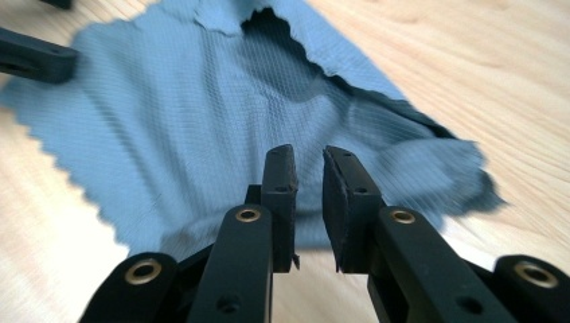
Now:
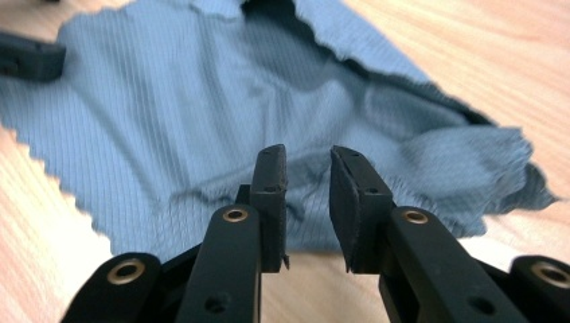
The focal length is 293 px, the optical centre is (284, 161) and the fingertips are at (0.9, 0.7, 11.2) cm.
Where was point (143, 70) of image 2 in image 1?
[149, 77]
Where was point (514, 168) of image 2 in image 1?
[471, 175]
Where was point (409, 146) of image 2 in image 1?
[385, 154]
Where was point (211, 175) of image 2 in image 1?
[208, 175]
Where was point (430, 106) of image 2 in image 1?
[404, 120]
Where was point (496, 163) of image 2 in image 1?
[457, 170]
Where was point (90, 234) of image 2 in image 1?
[95, 224]
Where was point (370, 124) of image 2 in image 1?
[352, 134]
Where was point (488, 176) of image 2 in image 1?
[450, 182]
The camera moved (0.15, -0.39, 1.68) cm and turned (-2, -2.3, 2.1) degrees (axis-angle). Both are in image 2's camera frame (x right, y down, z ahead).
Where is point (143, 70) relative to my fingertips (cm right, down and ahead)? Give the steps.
In image 1: (149, 77)
Lens distortion: small
With the camera's turn undone = (149, 77) rotated by (2, 2.3, -2.1) degrees = (159, 72)
Disparity in x = 159 - 143 = 16 px
Pixels from centre = 159 - 284 = -125 px
Depth = (focal length × move right - pixels from centre × move ahead) / disparity = (293 × 0.15 - (-125) × 1.68) / 16 = (43.95 - (-210)) / 16 = 253.95 / 16 = 15.9 cm
Right of the camera = (x - centre x) × depth / focal length = (143 - 284) × 15.9 / 293 = -7.7 cm
Down from the camera = (y - centre y) × depth / focal length = (70 - 161) × 15.9 / 293 = -4.9 cm
Offset = (right, down, depth) - fingertips = (-7.7, -4.9, 15.9) - (0.9, 0.7, 11.2) = (-8.6, -5.6, 4.7) cm
Would the fingertips close on that exact spot? no
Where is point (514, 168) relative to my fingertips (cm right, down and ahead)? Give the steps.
In image 1: (471, 175)
Lens distortion: small
With the camera's turn undone = (471, 175) rotated by (2, 2.3, -2.1) degrees = (488, 158)
Disparity in x = 488 - 514 = -26 px
Pixels from centre = 488 - 284 = 204 px
Depth = (focal length × move right - pixels from centre × move ahead) / disparity = (293 × 0.15 - 204 × 1.68) / (-26) = (43.95 - 342.72) / (-26) = -298.77 / (-26) = 11.5 cm
Right of the camera = (x - centre x) × depth / focal length = (514 - 284) × 11.5 / 293 = 9.0 cm
Down from the camera = (y - centre y) × depth / focal length = (168 - 161) × 11.5 / 293 = 0.3 cm
Offset = (right, down, depth) - fingertips = (9.0, 0.3, 11.5) - (0.9, 0.7, 11.2) = (8.1, -0.4, 0.3) cm
Would the fingertips close on that exact spot? no
